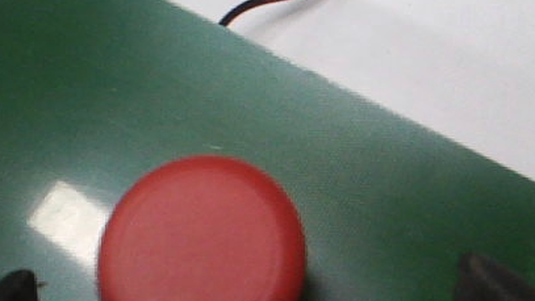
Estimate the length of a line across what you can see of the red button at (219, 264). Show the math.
Real size: about 3.5 cm
Endpoints: (99, 264), (304, 264)
Size in the image = 304 - 99 = 205 px
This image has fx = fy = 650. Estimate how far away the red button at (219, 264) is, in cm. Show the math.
Depth = focal length * real size / size in the image = 650 * 3.5 / 205 = 11.1 cm
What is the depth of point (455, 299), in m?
0.115
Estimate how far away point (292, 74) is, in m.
0.204
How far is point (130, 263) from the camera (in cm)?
11.0
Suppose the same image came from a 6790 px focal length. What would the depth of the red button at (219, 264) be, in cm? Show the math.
Depth = focal length * real size / size in the image = 6790 * 3.5 / 205 = 115.9 cm
